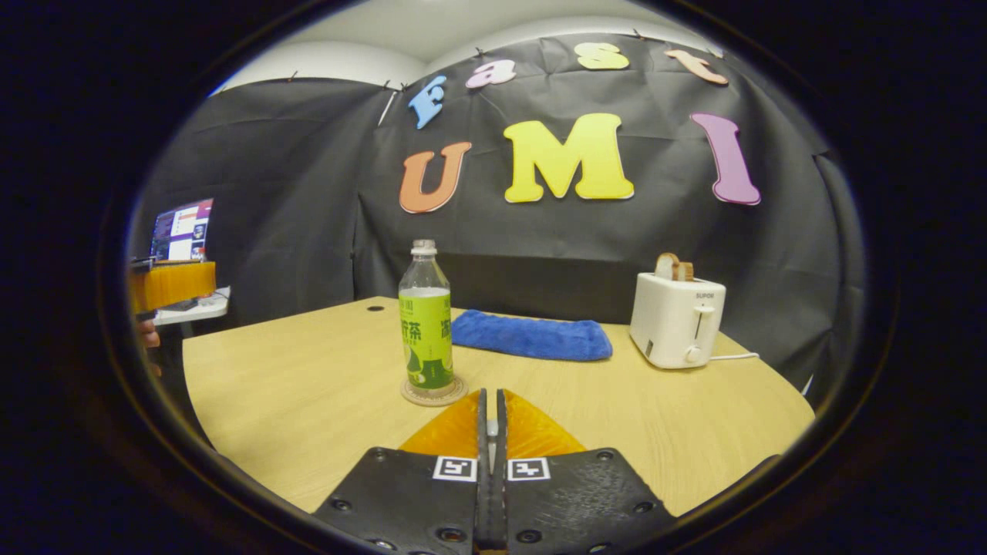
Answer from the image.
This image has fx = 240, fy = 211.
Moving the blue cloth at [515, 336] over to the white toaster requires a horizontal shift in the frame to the right.
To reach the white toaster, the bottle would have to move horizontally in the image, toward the right.
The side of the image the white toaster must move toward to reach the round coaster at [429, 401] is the left.
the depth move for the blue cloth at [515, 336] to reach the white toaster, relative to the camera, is closer
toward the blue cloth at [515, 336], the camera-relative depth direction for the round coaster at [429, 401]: farther
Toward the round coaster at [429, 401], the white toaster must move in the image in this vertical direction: down.
